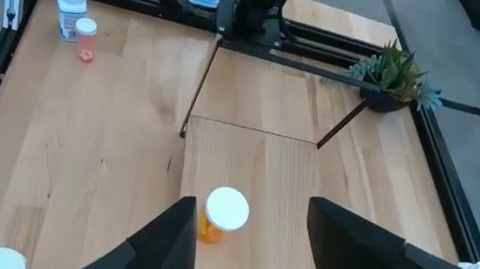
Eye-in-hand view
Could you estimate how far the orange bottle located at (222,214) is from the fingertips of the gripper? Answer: About 24.3 centimeters straight-line.
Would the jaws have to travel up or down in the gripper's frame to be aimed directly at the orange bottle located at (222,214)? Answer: Shift down.
